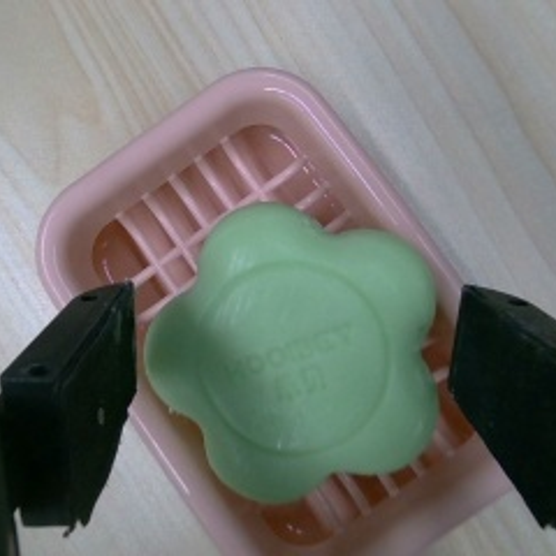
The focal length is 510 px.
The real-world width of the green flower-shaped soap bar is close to 5.7 centimetres.
